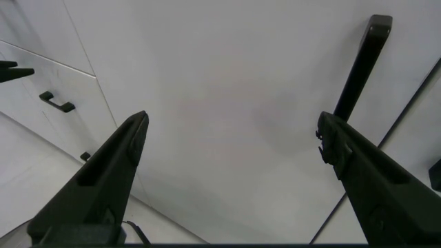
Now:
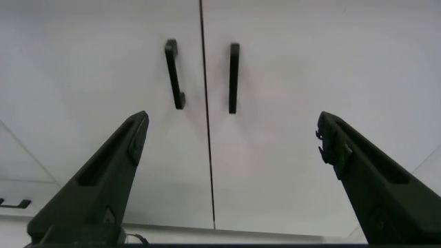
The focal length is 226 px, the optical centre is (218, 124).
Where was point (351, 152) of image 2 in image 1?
on the gripper
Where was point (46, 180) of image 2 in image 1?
hidden
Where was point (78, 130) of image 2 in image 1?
[182, 124]
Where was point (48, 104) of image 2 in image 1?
[162, 84]
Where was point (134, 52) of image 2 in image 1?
[325, 37]
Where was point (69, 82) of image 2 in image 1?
[200, 62]
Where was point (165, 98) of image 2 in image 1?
hidden
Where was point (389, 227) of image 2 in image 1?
on the gripper
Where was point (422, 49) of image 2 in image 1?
out of view
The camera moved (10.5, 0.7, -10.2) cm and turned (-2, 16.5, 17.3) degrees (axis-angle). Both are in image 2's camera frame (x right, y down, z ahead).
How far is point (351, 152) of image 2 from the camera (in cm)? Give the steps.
Same point in image 1: it moves with the camera, so can't triangulate
Depth ≈ 9.3 cm
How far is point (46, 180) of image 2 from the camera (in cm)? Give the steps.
Same point in image 1: hidden, so can't triangulate
Depth ≈ 53.2 cm
